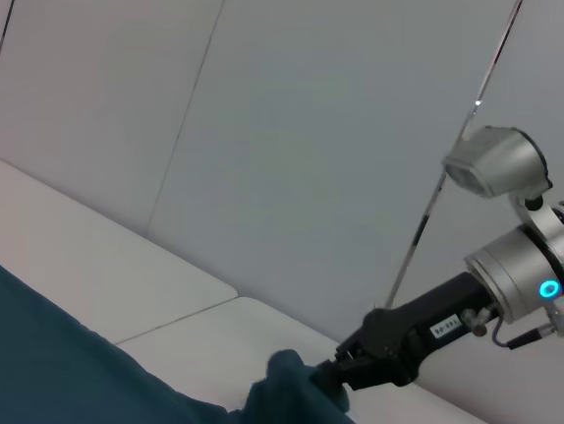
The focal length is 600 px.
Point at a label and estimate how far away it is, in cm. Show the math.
Location: (449, 325)
Opposite edges: (432, 334), (458, 319)
Span in pixels = sqrt((458 - 432)^2 + (334 - 319)^2) = 30 px
Physical span: about 2.4 cm
Depth = focal length * physical span / span in pixels = 600 * 2.4 / 30 = 48.0 cm
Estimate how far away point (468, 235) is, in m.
0.755
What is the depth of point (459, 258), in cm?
76.0
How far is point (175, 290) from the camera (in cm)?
79.1
